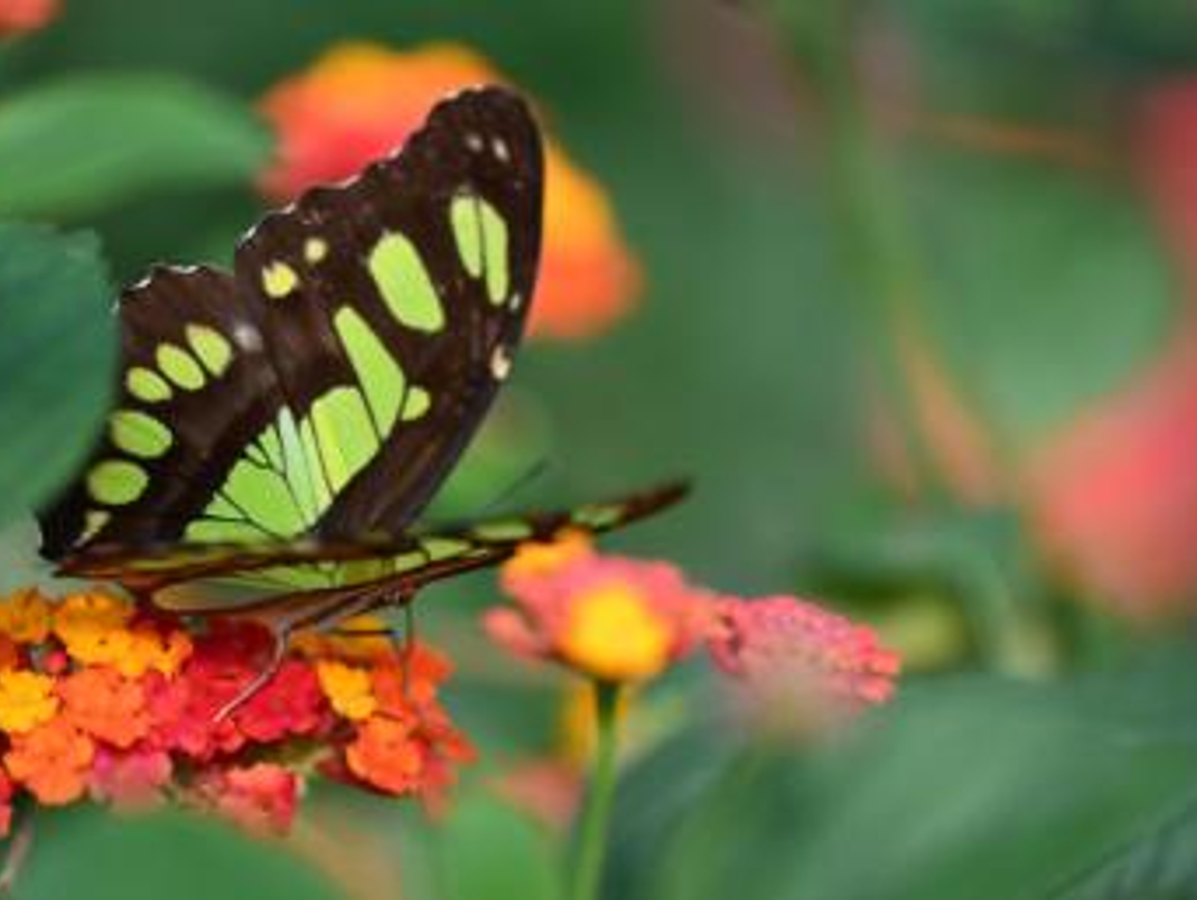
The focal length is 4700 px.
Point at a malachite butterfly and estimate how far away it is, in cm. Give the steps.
Pixel: (323, 390)
Endpoints: (141, 593), (540, 145)
Apparent size = √((540 - 141)² + (593 - 145)²) = 600 px
Real size ≈ 4.6 cm
Distance = focal length · real size / apparent size = 4700 · 4.6 / 600 = 36.0 cm
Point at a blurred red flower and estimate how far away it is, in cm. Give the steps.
Pixel: (390, 113)
Endpoints: (299, 75), (638, 288)
Apparent size = √((638 - 299)² + (288 - 75)²) = 400 px
Real size ≈ 3.9 cm
Distance = focal length · real size / apparent size = 4700 · 3.9 / 400 = 45.8 cm
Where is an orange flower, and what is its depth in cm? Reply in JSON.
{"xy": [148, 719], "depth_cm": 31.5}
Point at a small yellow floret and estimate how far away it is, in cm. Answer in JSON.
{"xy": [617, 635], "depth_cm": 32.5}
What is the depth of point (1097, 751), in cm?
35.1
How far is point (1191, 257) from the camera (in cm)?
56.3
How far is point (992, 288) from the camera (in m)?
0.563
